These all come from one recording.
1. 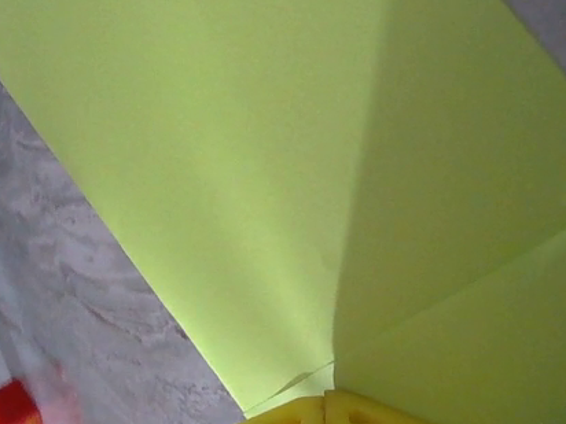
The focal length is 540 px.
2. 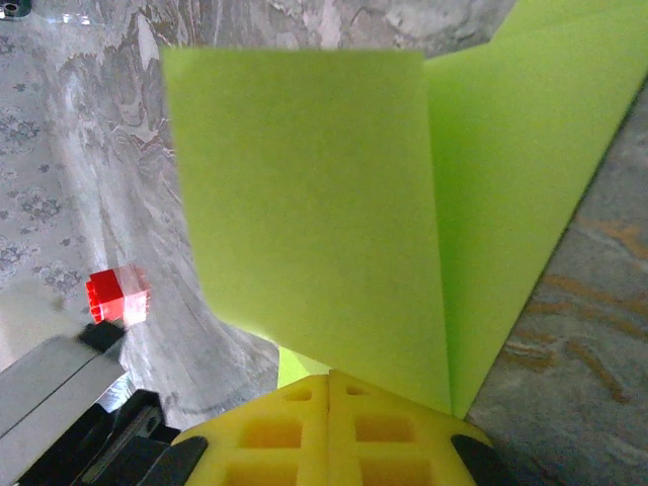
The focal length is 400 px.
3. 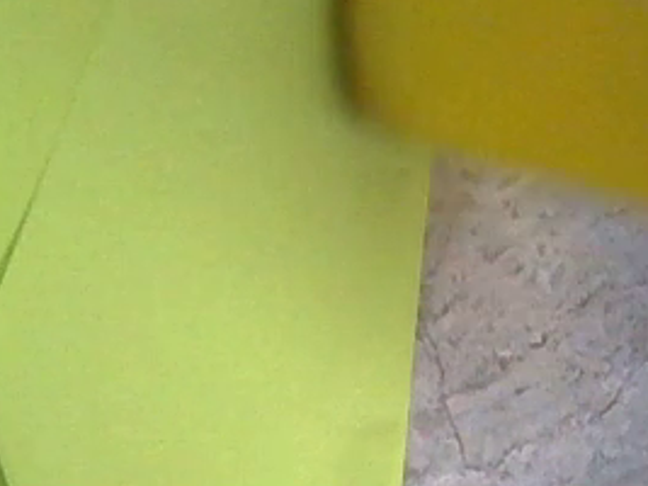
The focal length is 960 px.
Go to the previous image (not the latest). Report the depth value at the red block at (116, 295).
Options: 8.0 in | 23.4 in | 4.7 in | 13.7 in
13.7 in
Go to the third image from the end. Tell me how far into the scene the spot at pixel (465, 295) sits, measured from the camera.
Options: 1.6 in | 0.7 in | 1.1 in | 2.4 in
2.4 in
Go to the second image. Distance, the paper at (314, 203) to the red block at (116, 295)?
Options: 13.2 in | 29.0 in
13.2 in
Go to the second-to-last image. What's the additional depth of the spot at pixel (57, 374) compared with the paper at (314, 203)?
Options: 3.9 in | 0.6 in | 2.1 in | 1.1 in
1.1 in
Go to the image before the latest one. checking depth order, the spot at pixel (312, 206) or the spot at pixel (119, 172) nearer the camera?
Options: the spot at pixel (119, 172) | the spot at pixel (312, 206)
the spot at pixel (312, 206)
